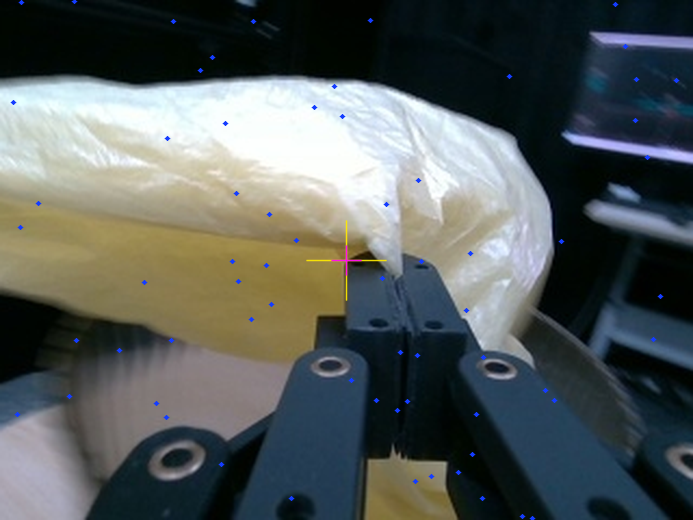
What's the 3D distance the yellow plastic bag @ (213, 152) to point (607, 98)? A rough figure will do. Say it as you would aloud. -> One hundred seventy-six centimetres.
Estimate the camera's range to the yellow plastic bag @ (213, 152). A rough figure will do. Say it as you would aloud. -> Thirteen centimetres.
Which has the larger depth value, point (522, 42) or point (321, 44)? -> Point (522, 42).
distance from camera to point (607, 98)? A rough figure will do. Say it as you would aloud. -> One hundred fifty-five centimetres.
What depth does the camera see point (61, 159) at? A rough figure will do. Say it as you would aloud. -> Thirteen centimetres.
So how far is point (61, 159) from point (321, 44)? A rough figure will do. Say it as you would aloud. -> One hundred forty centimetres.
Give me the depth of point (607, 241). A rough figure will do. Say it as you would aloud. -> One hundred eighty-four centimetres.
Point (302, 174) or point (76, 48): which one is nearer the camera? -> Point (302, 174).
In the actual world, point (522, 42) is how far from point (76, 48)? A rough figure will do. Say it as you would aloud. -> One hundred sixty-two centimetres.
